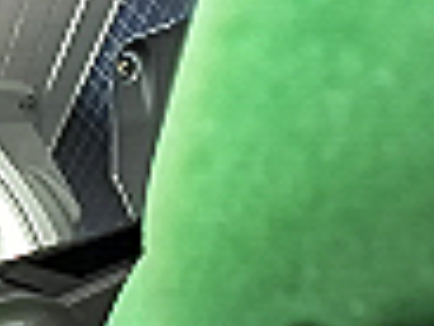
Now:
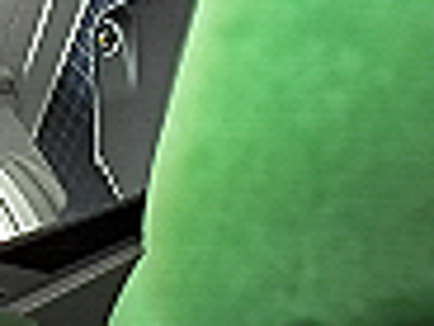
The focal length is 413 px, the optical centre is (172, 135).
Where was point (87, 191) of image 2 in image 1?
[98, 205]
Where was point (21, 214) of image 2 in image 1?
[39, 225]
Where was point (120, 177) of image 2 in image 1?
[133, 195]
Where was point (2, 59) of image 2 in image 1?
[26, 77]
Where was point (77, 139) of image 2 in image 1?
[92, 154]
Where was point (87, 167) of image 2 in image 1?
[101, 182]
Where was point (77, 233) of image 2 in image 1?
[99, 247]
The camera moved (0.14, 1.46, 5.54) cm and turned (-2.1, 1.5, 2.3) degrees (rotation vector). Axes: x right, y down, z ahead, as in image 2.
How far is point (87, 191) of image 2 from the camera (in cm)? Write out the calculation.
Same point in image 1: (98, 205)
Lens distortion: small
Corrected for the turn = (98, 205) rotated by (2.1, -1.5, -2.3) degrees = (90, 193)
Shift in x = 90 - 87 = 3 px, too small to triangulate
Depth ~ 120.2 cm
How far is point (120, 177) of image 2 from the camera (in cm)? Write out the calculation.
Same point in image 1: (133, 195)
Lens distortion: small
Corrected for the turn = (133, 195) rotated by (2.1, -1.5, -2.3) degrees = (124, 181)
Shift in x = 124 - 120 = 4 px, too small to triangulate
Depth ~ 67.6 cm
